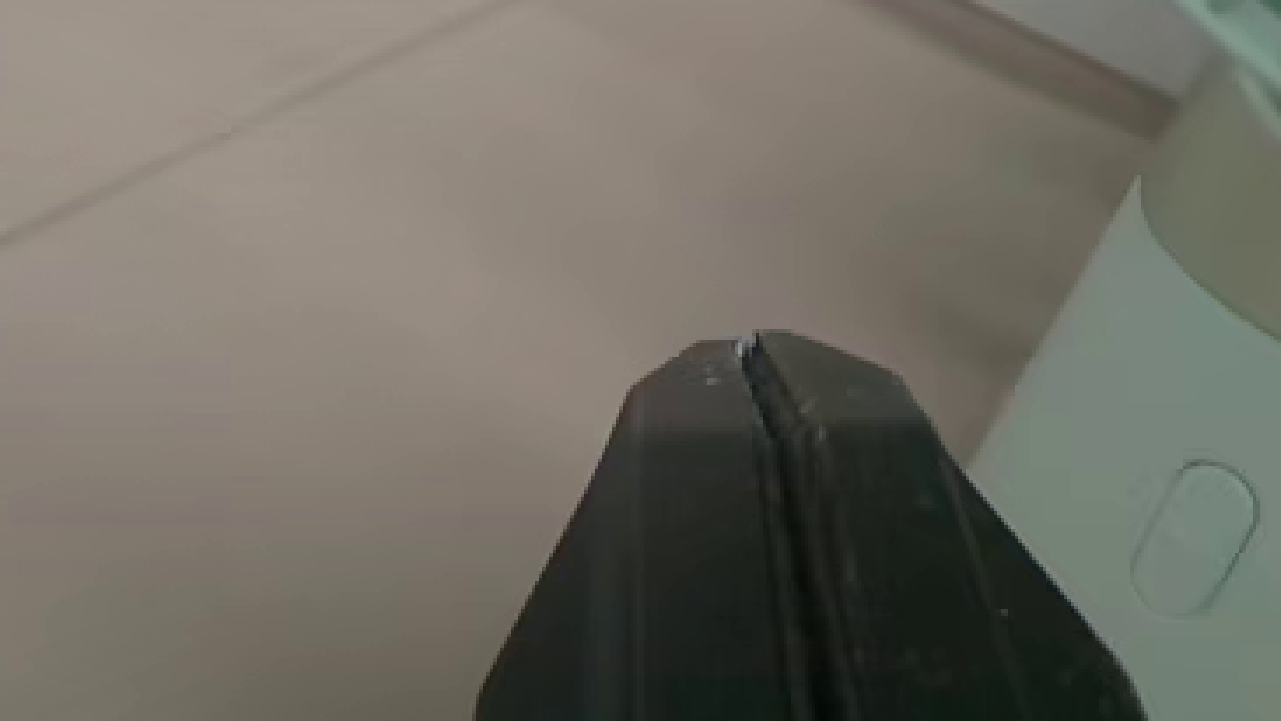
Input: How much jaw opening does the oval button near (1195, 537) require? Use cm. Reply in plain English.
Output: Side to side, the width of the oval button near (1195, 537) is about 1.1 centimetres.
